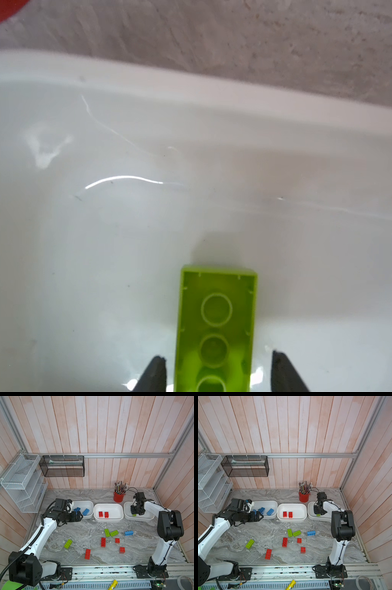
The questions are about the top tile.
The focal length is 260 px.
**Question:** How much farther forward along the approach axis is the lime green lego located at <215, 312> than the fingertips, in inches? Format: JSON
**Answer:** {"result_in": 0.6}

